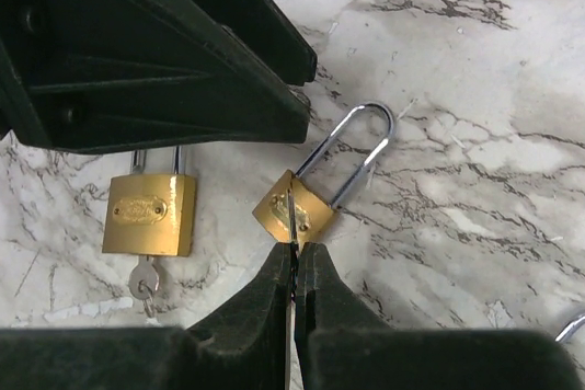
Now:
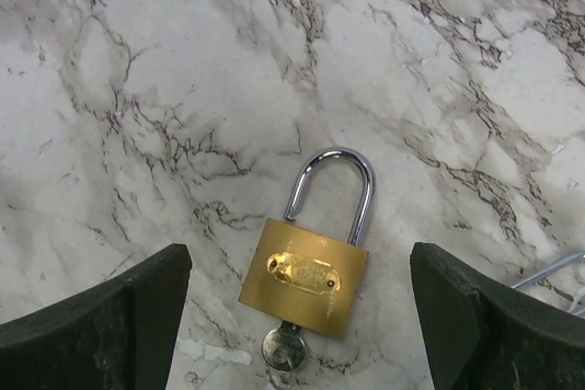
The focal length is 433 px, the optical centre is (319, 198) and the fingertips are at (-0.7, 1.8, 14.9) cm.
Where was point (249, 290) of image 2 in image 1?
[107, 239]
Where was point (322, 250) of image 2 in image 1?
[148, 186]
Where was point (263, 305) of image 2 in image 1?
[119, 247]
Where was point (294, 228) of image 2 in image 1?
[129, 177]
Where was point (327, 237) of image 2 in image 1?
[148, 173]
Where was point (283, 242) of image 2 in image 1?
[121, 191]
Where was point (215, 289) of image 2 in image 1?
[98, 254]
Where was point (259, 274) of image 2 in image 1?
[110, 223]
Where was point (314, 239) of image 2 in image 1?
[142, 179]
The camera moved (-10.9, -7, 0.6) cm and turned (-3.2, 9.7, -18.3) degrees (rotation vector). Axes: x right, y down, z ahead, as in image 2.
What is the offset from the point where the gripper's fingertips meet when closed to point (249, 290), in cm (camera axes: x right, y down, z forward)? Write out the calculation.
Same point in image 1: (107, 239)
Lens distortion: small
With the camera's turn undone = (107, 239) rotated by (3.2, -9.7, 18.3) degrees = (9, 130)
Parallax in x = 9 - 249 = -240 px
Pixels from centre = 9 - 319 = -310 px
Depth = (focal length * move right - pixels from centre * move ahead) / parallax = (433 * (-10.9) - (-310) * 0.6) / (-240) = (-4719.7 - (-186)) / (-240) = -4533.7 / (-240) = 18.9 cm
Right of the camera = (x - centre x) * depth / focal length = (249 - 319) * 18.9 / 433 = -3.1 cm
Down from the camera = (y - centre y) * depth / focal length = (290 - 198) * 18.9 / 433 = 4.0 cm
Offset = (right, down, depth) - fingertips = (-3.1, 4.0, 18.9) - (-0.7, 1.8, 14.9) = (-2.4, 2.2, 4.0) cm
Between the fingers? no
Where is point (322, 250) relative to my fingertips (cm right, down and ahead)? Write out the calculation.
Same point in image 1: (148, 186)
Lens distortion: small
With the camera's turn undone = (148, 186) rotated by (3.2, -9.7, 18.3) degrees = (74, 90)
Parallax in x = 74 - 322 = -248 px
Pixels from centre = 74 - 319 = -245 px
Depth = (focal length * move right - pixels from centre * move ahead) / parallax = (433 * (-10.9) - (-245) * 0.6) / (-248) = (-4719.7 - (-147)) / (-248) = -4572.7 / (-248) = 18.4 cm
Right of the camera = (x - centre x) * depth / focal length = (322 - 319) * 18.4 / 433 = 0.1 cm
Down from the camera = (y - centre y) * depth / focal length = (250 - 198) * 18.4 / 433 = 2.2 cm
Offset = (right, down, depth) - fingertips = (0.1, 2.2, 18.4) - (-0.7, 1.8, 14.9) = (0.8, 0.4, 3.5) cm
Between the fingers? no
